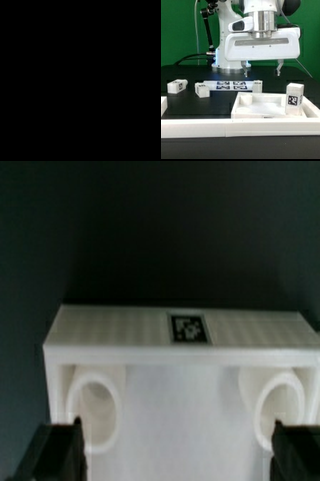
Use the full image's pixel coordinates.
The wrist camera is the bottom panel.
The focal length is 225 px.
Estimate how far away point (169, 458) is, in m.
0.179
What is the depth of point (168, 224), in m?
0.139
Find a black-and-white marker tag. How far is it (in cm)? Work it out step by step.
Pixel: (189, 327)
Opposite edges: (170, 329), (206, 329)
Size in the image = 206 - 170 = 36 px
Physical size ≈ 2.2 cm
Depth = focal length · physical size / size in the image = 225 · 2.2 / 36 = 13.8 cm
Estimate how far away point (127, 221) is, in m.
0.137
